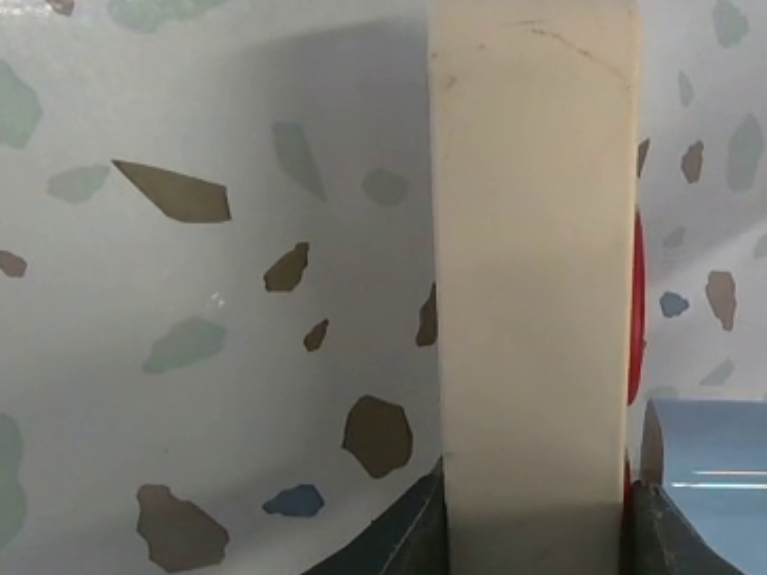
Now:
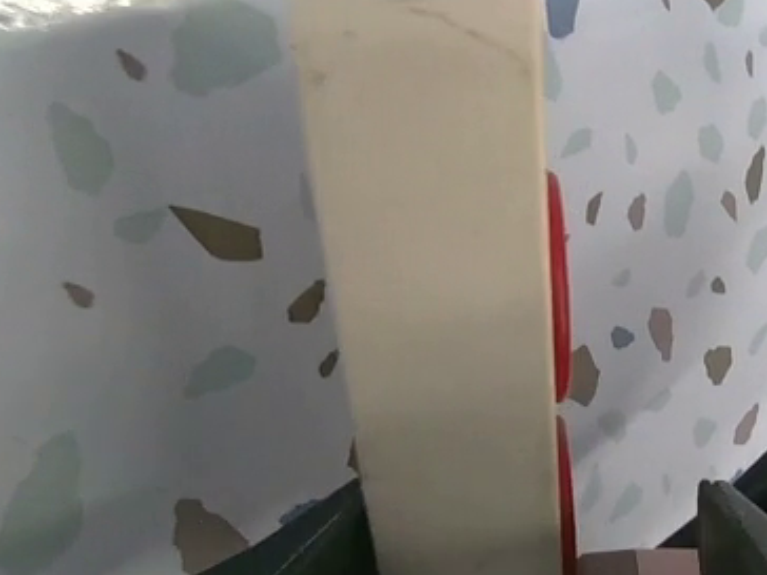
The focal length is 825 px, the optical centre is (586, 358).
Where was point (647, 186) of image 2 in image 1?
[706, 132]
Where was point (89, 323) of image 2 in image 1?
[22, 293]
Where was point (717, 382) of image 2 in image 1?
out of view
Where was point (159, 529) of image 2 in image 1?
[121, 517]
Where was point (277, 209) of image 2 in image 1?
[246, 163]
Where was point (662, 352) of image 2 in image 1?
[723, 321]
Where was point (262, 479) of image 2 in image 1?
[240, 462]
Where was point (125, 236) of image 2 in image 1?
[61, 196]
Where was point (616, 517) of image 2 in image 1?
hidden
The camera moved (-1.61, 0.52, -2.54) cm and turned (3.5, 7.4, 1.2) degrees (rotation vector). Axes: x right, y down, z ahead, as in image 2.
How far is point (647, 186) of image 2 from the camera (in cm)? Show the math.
In image 1: (706, 132)
Lens distortion: small
Without the rotation = (706, 132) rotated by (-3.5, -7.4, -1.2) degrees = (594, 186)
Parallax in x = 594 - 647 = -53 px
Pixels from centre = 594 - 586 = 8 px
Depth = (focal length * move right - pixels from centre * move ahead) / parallax = (825 * (-1.61) - 8 * (-2.54)) / (-53) = (-1328.25 - (-20.32)) / (-53) = -1307.93 / (-53) = 24.7 cm
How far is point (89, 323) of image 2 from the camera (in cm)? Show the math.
In image 1: (22, 293)
Lens distortion: too large to triangulate
Depth by eye ≈ 13.4 cm
